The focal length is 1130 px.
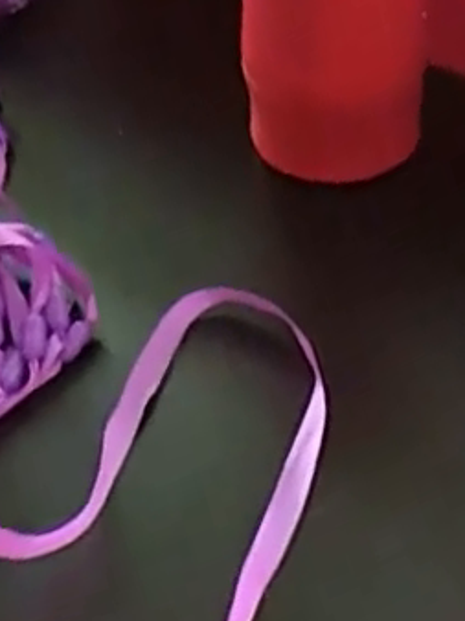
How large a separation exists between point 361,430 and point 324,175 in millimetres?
175

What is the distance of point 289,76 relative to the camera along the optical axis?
0.430 meters

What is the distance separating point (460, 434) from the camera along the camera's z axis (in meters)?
0.578

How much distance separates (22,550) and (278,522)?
7.6 centimetres

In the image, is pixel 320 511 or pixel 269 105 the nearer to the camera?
pixel 269 105

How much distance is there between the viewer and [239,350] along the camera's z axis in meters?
0.435

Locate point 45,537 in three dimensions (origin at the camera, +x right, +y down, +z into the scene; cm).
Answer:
(-5.5, 6.7, 33.9)

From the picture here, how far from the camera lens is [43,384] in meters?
0.402

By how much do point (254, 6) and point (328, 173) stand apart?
0.258ft

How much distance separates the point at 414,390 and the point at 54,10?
273 millimetres

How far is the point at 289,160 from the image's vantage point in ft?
1.504

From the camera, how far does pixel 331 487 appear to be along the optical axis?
1.945 feet

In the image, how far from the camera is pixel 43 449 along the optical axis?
41.2cm

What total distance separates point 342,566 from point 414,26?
298 mm

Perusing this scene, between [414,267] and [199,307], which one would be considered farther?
[414,267]

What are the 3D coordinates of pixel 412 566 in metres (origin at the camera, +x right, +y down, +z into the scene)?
(0.094, 0.133, 0.585)

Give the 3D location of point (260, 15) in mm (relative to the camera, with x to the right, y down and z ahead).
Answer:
(10, -110, 417)

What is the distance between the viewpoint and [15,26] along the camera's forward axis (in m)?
0.592

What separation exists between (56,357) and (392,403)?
0.232 m

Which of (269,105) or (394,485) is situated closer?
(269,105)

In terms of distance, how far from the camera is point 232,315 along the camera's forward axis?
0.423m
